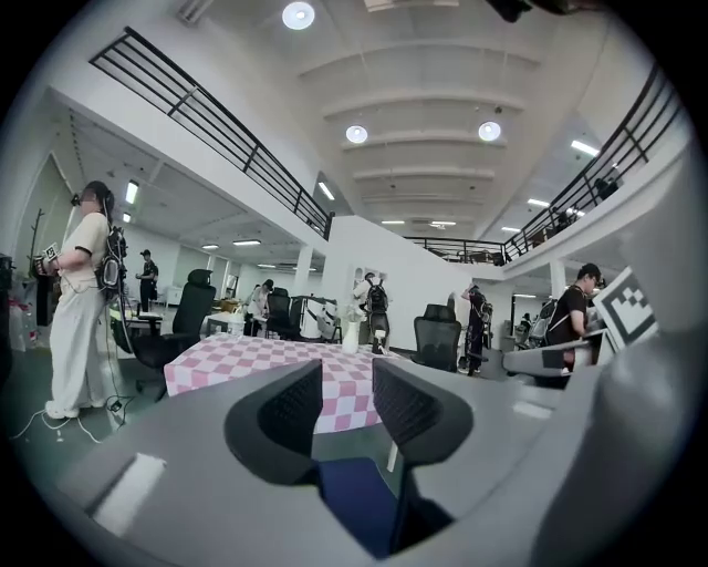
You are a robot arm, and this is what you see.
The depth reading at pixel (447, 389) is 0.06 m.
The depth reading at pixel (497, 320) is 4.29 m.
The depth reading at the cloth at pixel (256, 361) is 0.64 m.
